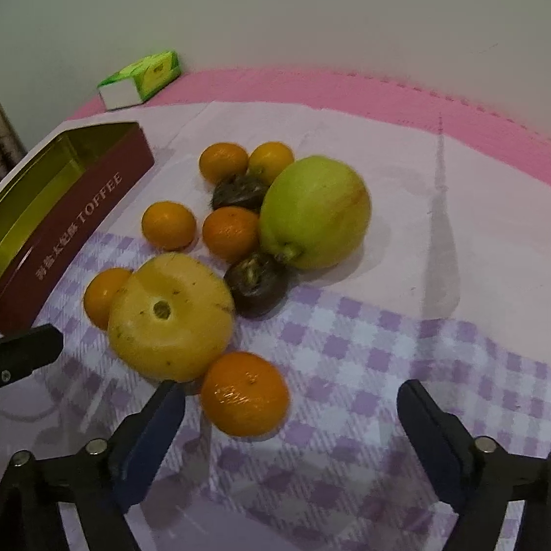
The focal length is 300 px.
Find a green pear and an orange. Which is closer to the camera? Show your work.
Green pear: at (316, 208), depth ≈ 14.7 cm
Orange: at (245, 398), depth ≈ 12.4 cm
Depths: 12.4 < 14.7
Closer: orange
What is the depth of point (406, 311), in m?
0.18
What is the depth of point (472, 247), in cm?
19.6
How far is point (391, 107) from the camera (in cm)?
30.9
